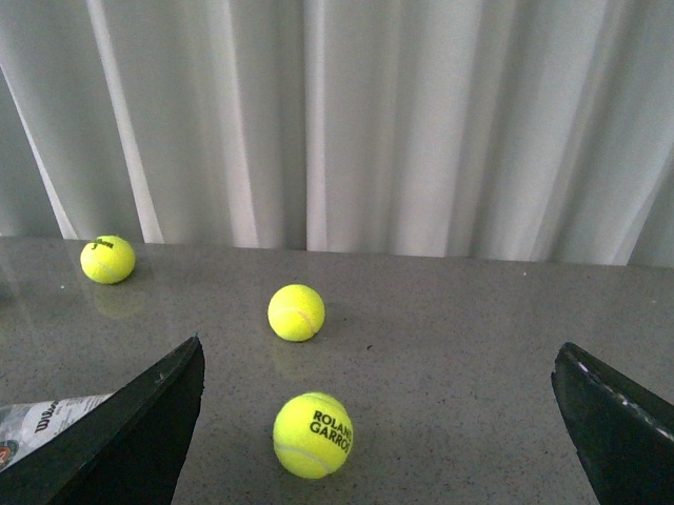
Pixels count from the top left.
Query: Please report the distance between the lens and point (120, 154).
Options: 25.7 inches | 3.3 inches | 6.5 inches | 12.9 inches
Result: 25.7 inches
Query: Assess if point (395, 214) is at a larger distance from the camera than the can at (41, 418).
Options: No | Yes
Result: Yes
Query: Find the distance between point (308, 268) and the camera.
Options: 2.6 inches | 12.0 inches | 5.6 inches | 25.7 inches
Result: 25.7 inches
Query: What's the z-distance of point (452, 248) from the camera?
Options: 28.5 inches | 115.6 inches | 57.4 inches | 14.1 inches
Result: 28.5 inches
